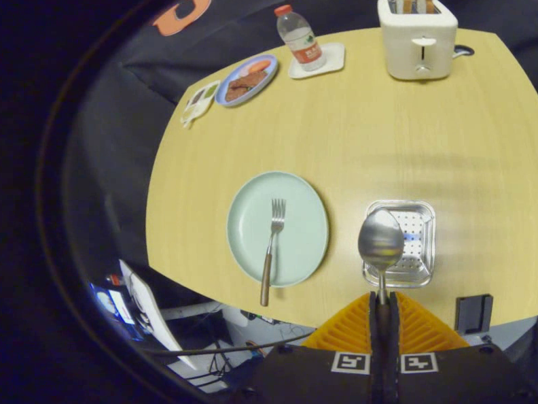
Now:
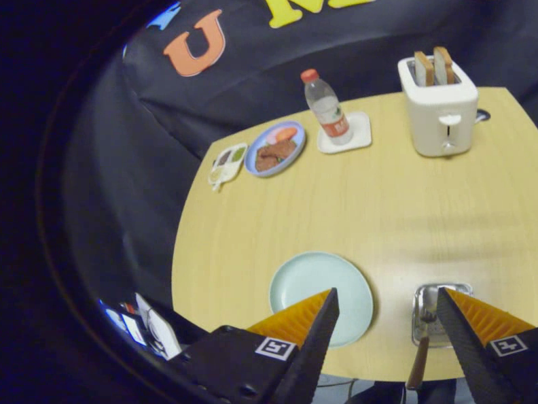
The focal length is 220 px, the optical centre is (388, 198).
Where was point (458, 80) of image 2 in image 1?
[438, 11]
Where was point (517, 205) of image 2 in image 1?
[493, 136]
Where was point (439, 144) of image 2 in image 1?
[412, 66]
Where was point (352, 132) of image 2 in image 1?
[324, 59]
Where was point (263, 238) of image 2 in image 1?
[227, 167]
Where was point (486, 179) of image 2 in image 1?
[462, 106]
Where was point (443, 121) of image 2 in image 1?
[416, 42]
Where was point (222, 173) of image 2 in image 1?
[194, 111]
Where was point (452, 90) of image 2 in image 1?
[429, 17]
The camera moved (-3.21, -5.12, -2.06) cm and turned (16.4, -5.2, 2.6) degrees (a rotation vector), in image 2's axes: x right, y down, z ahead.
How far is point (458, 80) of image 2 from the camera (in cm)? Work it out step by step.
Match in image 1: (438, 11)
Lens distortion: too large to triangulate
Depth by eye ≈ 33.4 cm
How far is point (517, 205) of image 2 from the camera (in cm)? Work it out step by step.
Match in image 1: (493, 136)
Lens distortion: too large to triangulate
Depth by eye ≈ 36.8 cm
